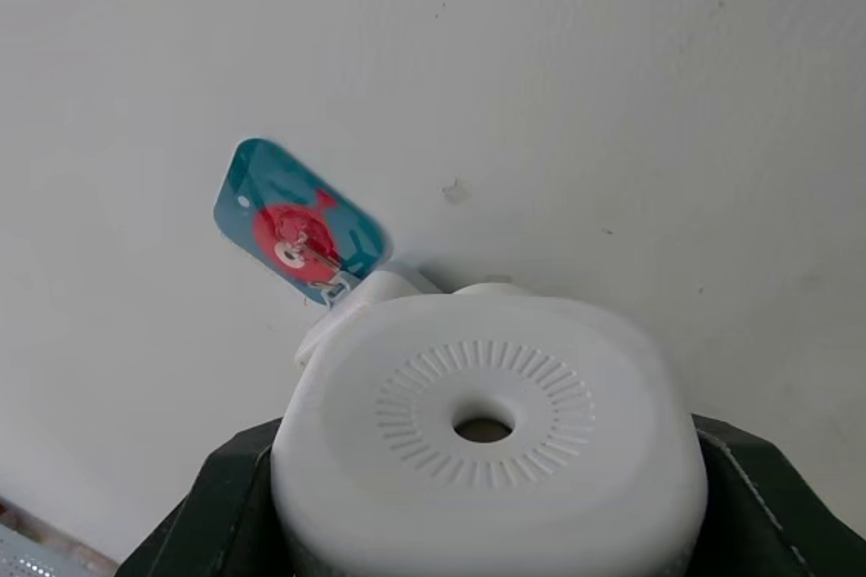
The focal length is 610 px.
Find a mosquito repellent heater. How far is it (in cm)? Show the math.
Position in the image: (489, 485)
Endpoints: (275, 488), (695, 532)
Size in pixels = √((695 - 275)² + (532 - 488)²) = 422 px
Real size ≈ 4.9 cm
Depth = focal length × real size / size in pixels = 610 × 4.9 / 422 = 7.1 cm
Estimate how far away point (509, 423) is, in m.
0.084
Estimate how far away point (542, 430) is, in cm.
7.8
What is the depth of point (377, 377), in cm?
8.5
